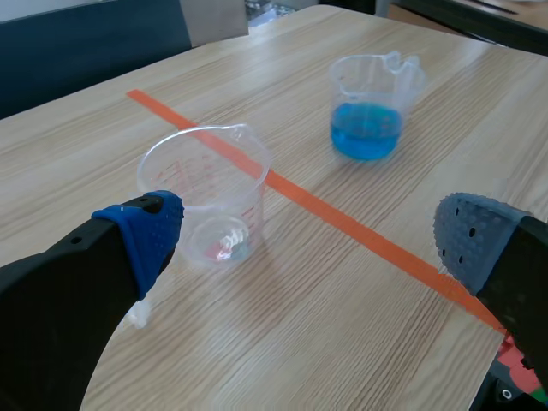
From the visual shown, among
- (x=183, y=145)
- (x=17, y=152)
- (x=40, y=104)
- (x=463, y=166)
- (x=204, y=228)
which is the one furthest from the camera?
(x=40, y=104)

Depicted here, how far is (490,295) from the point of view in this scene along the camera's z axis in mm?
89

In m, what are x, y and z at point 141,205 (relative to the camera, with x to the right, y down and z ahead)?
(-0.039, -0.002, 0.096)

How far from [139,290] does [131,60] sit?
0.62 m

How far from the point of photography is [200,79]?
524 millimetres

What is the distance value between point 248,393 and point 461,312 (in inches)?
6.42

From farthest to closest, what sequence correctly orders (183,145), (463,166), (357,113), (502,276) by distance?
1. (463,166)
2. (357,113)
3. (183,145)
4. (502,276)

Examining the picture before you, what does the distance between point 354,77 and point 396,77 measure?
0.149 feet

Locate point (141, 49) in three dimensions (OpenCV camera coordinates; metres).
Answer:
(-0.244, -0.293, 0.601)

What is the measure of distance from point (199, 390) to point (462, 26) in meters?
0.92

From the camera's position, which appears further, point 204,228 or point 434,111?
point 434,111

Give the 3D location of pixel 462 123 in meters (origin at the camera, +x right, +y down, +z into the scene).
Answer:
(0.236, -0.112, 0.425)

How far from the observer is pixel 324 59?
57.0 centimetres

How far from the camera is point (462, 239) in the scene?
0.316 feet

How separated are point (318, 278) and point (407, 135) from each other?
0.24 metres

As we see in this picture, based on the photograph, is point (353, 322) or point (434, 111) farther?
point (434, 111)

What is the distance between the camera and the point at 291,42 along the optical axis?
0.62 metres

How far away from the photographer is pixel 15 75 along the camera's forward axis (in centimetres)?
49.3

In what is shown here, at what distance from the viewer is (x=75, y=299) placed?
0.07 m

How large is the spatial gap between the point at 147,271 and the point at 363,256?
21.6cm

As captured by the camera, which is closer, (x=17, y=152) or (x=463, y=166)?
(x=463, y=166)

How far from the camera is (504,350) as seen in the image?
0.23 m

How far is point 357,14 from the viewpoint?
0.73 m
